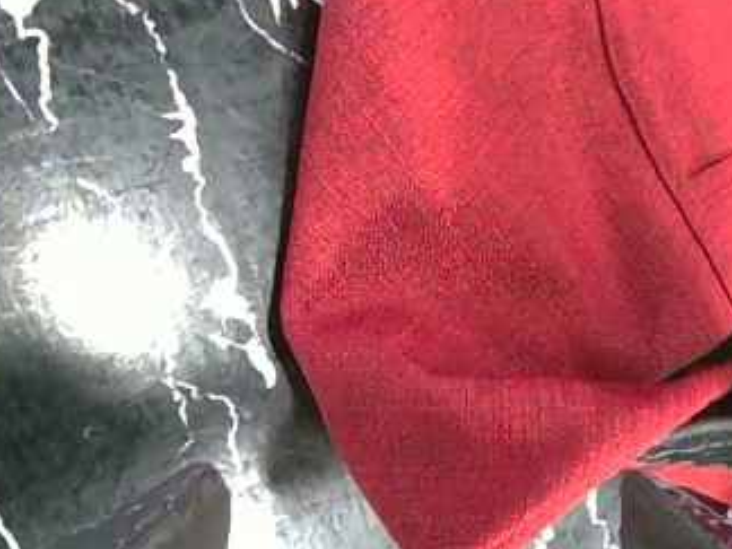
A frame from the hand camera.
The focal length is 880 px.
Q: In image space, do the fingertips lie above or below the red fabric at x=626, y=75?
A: below
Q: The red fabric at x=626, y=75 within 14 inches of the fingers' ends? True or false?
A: true
